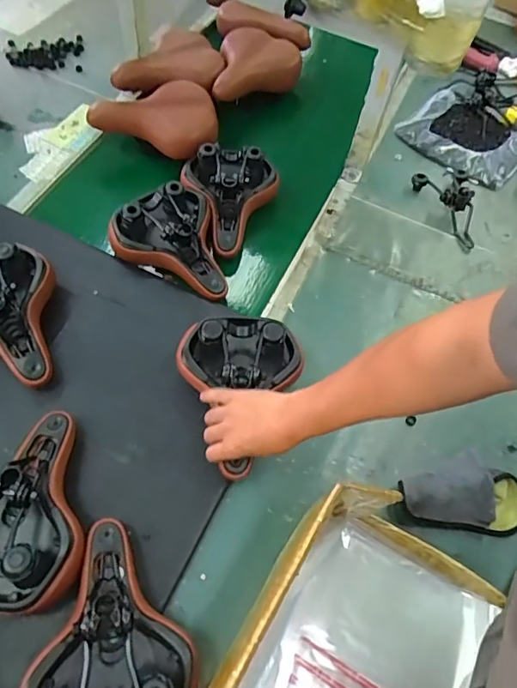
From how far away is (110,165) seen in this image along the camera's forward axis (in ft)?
3.763

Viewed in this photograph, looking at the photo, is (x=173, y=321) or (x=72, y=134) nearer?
(x=173, y=321)

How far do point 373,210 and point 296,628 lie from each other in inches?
30.15

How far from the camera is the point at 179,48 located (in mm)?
1117

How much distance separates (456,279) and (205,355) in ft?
1.709

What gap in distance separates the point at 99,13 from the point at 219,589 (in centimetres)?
141.7

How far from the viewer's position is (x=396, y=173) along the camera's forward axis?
42.42 inches

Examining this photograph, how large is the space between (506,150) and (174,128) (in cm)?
71.4

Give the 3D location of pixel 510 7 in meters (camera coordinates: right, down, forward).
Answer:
(0.748, -1.000, 1.480)

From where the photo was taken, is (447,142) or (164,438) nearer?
(164,438)

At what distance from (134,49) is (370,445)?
1.010 meters

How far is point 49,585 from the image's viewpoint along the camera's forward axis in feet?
2.001

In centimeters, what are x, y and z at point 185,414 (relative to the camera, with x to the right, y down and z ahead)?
(-11.6, 11.2, 78.6)

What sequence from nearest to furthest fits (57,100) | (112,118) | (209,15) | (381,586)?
1. (381,586)
2. (112,118)
3. (57,100)
4. (209,15)

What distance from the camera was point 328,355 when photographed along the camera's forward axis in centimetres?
86.7

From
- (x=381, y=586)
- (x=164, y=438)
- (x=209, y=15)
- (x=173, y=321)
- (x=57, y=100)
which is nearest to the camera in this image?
(x=381, y=586)

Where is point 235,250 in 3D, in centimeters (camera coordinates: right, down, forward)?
(-4.2, -17.4, 92.4)

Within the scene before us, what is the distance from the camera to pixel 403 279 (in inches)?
37.27

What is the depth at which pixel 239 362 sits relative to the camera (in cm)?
77.6

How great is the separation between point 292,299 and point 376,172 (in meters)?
0.390

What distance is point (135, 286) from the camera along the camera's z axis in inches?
34.90

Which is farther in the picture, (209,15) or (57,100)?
(209,15)

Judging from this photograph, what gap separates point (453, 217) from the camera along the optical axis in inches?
39.60
